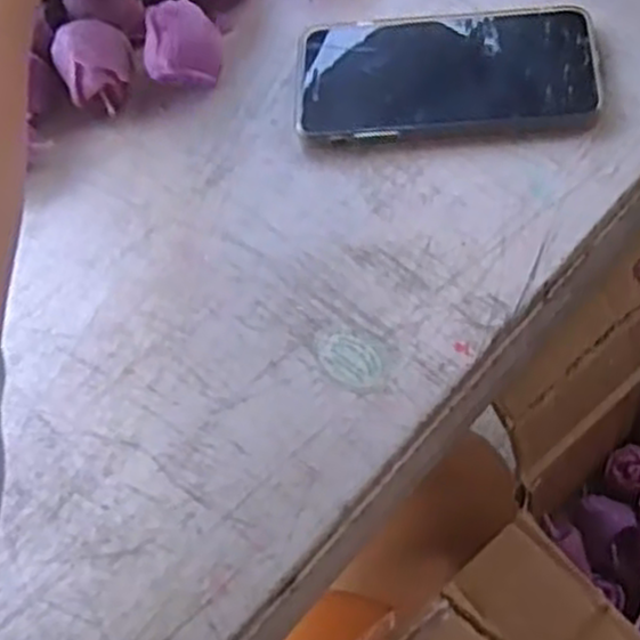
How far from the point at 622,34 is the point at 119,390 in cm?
31.6

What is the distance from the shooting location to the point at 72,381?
1.347ft

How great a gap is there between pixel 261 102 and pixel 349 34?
0.201 feet

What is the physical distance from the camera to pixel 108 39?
0.478 meters

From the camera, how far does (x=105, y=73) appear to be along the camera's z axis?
0.471m

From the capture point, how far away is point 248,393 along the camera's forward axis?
1.278 feet

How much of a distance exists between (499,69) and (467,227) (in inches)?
3.74

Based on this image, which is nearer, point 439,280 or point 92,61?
point 439,280

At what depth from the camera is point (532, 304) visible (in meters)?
0.387

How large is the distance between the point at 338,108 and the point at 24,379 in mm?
198

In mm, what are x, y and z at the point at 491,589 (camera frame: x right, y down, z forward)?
(97, 152, 468)

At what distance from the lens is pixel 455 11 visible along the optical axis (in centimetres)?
47.4

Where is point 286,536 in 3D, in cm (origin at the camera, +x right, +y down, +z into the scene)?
(-1.2, 9.0, 35.9)

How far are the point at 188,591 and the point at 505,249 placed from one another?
204 mm

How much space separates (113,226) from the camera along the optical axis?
0.450m

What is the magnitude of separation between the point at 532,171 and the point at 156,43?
8.00 inches

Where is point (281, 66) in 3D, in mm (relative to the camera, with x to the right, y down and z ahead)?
(-18, -138, 478)

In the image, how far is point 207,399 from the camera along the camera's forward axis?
39.1 centimetres

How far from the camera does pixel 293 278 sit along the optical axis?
415 mm

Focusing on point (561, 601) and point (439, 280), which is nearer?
point (439, 280)
